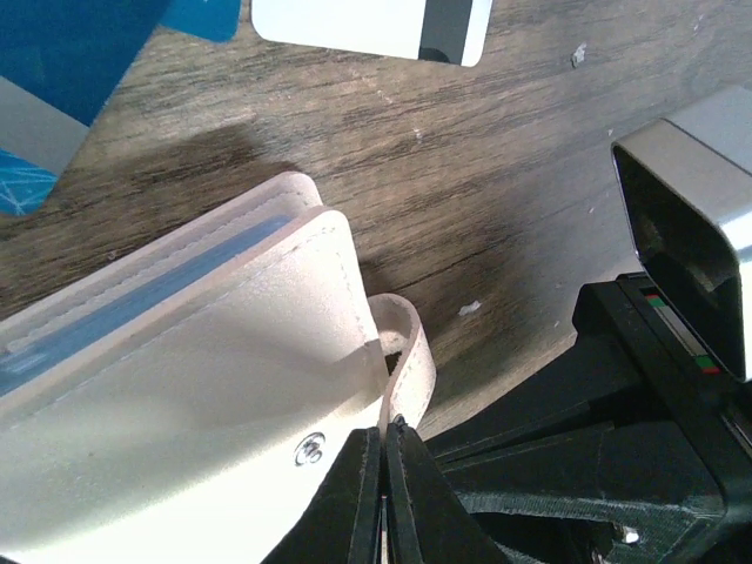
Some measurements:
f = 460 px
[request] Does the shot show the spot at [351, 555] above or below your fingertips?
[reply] below
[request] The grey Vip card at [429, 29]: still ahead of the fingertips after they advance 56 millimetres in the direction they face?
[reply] no
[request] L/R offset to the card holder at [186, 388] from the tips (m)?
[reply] 0.033 metres to the left
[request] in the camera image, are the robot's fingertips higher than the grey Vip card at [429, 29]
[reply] no
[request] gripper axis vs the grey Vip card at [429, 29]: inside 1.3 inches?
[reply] no
